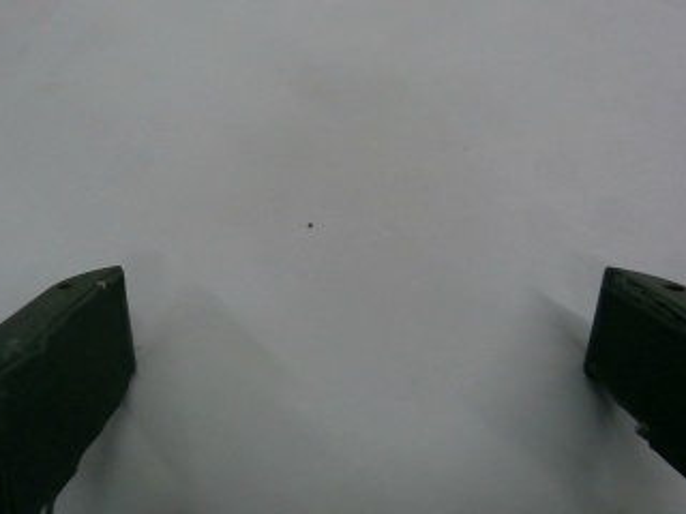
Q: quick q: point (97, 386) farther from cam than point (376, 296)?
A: no
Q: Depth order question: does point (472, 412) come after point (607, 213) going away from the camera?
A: no
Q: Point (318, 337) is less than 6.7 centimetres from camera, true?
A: no
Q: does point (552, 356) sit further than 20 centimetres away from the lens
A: no
